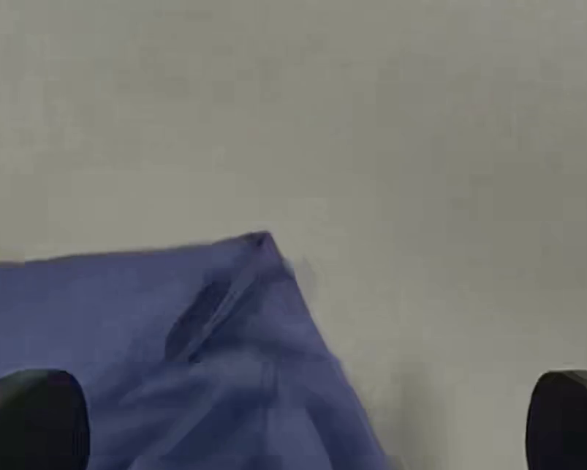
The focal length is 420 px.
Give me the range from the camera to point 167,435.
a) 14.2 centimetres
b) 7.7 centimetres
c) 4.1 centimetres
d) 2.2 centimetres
a
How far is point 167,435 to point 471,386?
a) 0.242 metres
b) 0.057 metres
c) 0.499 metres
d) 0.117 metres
d
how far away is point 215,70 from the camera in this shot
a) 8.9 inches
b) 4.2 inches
a
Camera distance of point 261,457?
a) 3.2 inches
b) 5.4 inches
b
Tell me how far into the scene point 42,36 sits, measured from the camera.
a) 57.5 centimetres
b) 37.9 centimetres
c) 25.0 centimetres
c
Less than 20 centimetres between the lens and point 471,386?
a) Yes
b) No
a
